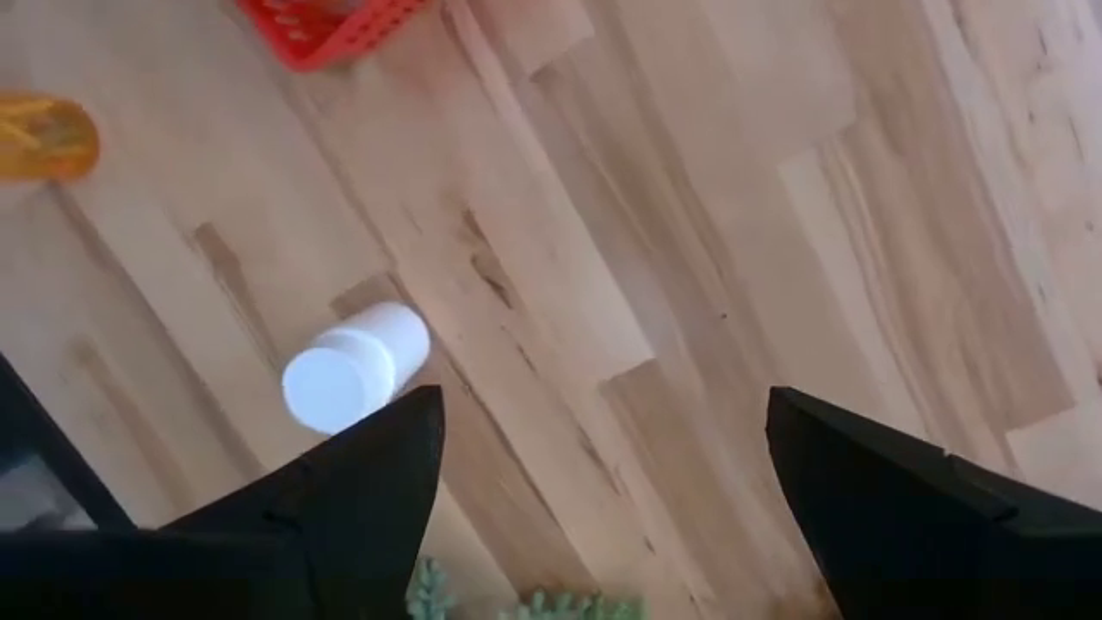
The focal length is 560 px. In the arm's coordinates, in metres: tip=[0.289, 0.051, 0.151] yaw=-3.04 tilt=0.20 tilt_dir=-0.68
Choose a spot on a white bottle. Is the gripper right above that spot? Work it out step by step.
White bottle: pixel (346, 376)
Where the gripper would land: (630, 276)
Error right in the picture ≈ -0.106 m
Error up in the picture ≈ -0.031 m
Picture right, in the arm's axes = (cos(yaw), sin(yaw)) = (cos(-3.04), sin(-3.04)) = (-0.995, -0.101)
Picture up, in the arm's axes = (-sin(yaw), cos(yaw)) = (0.101, -0.995)
Move = error right × picture right + error up × picture up = -0.106 × (-0.995, -0.101) + (-0.031) × (0.101, -0.995) = (0.102, 0.042) m
New position = tip + move = (0.289, 0.051) + (0.102, 0.042) = (0.391, 0.093) m
Length of the move = √(0.102² + 0.042²) = 0.110 m
Lined up (within 0.02 m)? 0.110 ≥ 0.02, so no
